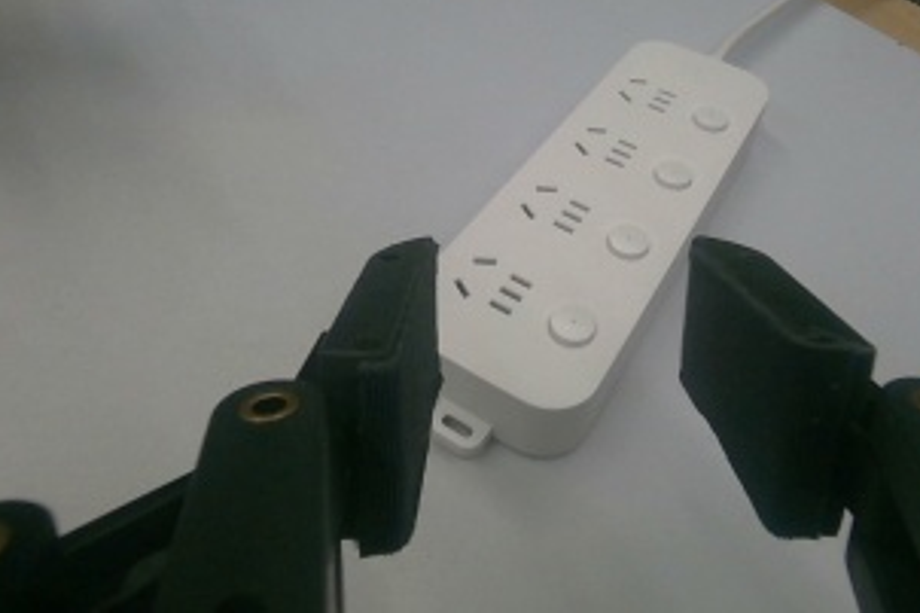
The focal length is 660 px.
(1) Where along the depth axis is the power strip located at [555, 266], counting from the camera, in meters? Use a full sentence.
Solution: Relative to the camera, the power strip located at [555, 266] sits at a depth of 0.221 m.
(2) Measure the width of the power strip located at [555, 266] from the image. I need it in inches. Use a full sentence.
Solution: The estimated width of the power strip located at [555, 266] is 2.6 in.
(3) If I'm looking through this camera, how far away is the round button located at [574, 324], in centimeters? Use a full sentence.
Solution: Relative to the camera, the round button located at [574, 324] sits at a depth of 20.4 cm.
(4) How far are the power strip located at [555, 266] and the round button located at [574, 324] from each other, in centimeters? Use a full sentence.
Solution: Taking depth into account, the power strip located at [555, 266] and the round button located at [574, 324] are 2.5 cm apart.
